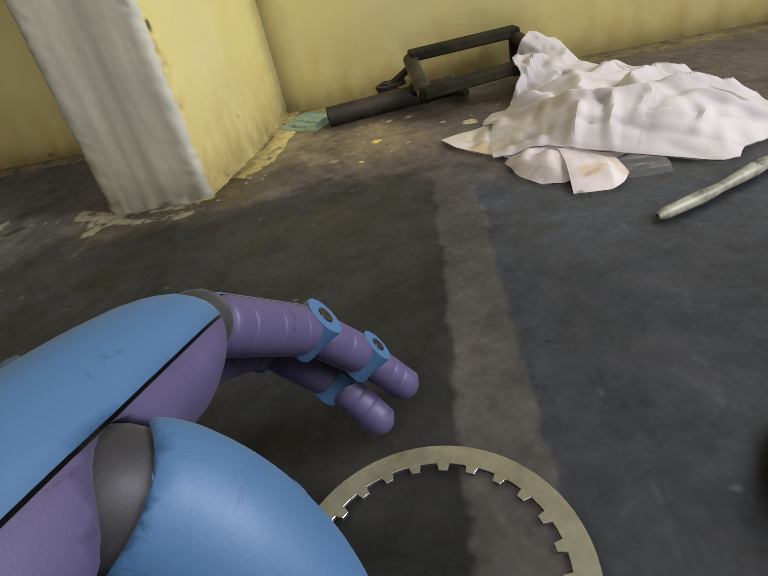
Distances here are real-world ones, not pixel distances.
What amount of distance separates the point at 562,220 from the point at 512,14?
433 mm

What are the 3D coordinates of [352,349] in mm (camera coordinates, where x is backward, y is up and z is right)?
(-196, -22, -11)

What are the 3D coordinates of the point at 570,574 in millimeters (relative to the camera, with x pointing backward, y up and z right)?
(-180, -94, 61)

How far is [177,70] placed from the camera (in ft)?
1.653

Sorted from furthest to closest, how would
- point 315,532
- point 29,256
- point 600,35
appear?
1. point 600,35
2. point 29,256
3. point 315,532

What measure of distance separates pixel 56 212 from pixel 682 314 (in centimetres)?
60.9

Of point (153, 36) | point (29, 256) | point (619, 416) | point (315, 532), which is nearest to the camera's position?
point (315, 532)

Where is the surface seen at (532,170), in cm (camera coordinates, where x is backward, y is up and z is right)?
(-43.6, 9.3, 11.8)

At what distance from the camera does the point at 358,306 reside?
1.102 feet

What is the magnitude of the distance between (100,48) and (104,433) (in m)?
0.492

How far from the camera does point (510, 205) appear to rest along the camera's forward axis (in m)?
0.407

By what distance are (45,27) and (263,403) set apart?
39.9cm

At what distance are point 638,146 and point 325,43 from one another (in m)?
0.447

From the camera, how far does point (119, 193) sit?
0.543 m

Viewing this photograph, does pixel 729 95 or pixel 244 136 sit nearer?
pixel 729 95

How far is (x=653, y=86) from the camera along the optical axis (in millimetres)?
442

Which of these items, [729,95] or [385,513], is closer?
[385,513]

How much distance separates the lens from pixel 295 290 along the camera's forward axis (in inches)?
14.40

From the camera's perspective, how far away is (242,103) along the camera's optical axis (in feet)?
2.038

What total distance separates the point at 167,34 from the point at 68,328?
27.9 cm

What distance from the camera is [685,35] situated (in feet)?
2.285

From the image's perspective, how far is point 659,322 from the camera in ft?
0.896

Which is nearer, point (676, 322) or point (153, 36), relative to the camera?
point (676, 322)
